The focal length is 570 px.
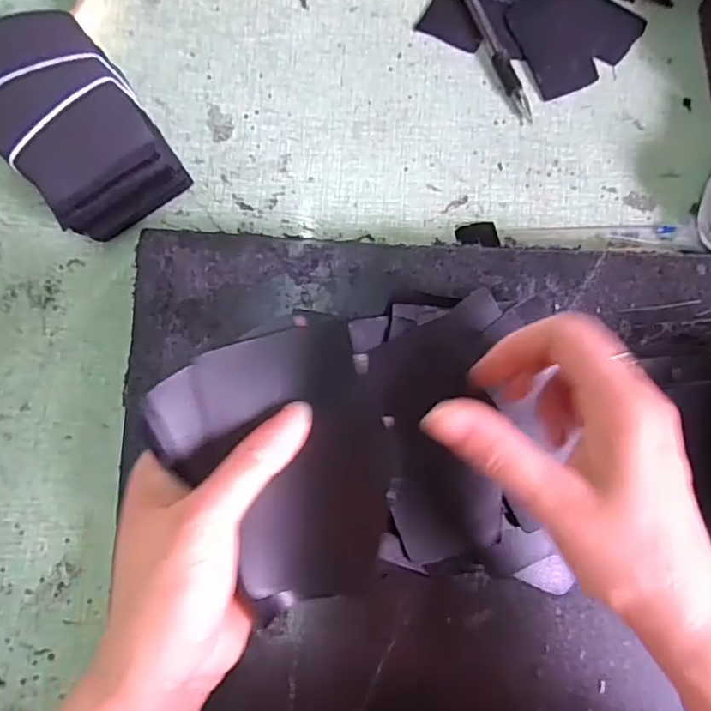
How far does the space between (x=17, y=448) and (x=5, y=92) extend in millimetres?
210

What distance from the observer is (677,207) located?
39.5 cm

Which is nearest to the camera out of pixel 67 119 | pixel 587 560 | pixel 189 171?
pixel 587 560

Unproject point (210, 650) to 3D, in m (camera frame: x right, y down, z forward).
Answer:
(-0.055, 0.112, 0.219)

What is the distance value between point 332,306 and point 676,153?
0.277 m

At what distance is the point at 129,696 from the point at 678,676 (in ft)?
0.650

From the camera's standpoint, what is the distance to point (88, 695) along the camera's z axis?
0.207 m

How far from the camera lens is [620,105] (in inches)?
16.17

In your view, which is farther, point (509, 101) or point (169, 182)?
point (509, 101)

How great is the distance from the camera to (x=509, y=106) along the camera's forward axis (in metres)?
0.404

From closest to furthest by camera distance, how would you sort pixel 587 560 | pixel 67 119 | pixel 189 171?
pixel 587 560 < pixel 67 119 < pixel 189 171

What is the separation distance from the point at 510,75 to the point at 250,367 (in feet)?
0.984

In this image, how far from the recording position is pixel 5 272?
372mm

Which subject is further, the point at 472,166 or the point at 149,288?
the point at 472,166

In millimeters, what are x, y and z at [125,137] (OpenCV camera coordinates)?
(-132, -125, 334)

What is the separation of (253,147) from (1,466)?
0.256m

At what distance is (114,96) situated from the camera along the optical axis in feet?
1.125

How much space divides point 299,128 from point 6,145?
0.176m

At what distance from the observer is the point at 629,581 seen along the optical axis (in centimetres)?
20.6

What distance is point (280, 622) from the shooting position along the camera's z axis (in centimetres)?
32.1

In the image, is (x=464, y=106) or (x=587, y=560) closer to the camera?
(x=587, y=560)

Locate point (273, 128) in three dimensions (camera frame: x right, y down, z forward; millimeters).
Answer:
(-56, -155, 395)

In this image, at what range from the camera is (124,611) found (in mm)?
208
